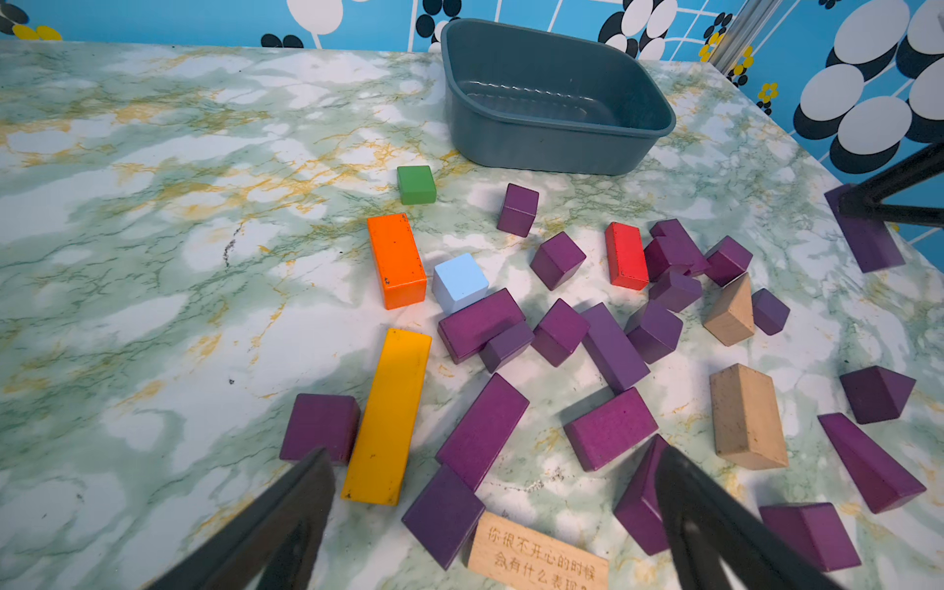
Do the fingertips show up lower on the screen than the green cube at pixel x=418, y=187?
Yes.
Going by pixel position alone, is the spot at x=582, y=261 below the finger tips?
No.
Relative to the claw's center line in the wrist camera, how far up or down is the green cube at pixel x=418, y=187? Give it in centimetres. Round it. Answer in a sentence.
It's 2 centimetres up.
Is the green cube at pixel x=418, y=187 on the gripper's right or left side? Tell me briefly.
Left, judging by the image.
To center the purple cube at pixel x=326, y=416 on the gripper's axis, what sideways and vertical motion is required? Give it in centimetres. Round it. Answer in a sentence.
Go 8 centimetres left and 5 centimetres down.
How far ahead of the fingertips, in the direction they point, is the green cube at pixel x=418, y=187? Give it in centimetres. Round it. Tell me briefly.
Around 23 centimetres forward.
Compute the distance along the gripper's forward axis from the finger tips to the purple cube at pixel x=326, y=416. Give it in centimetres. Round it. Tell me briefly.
The purple cube at pixel x=326, y=416: 6 centimetres.
